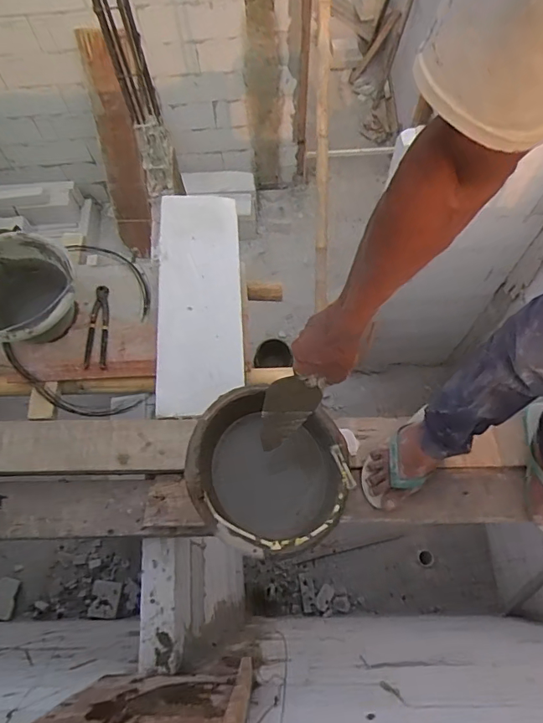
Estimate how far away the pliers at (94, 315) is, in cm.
121.8
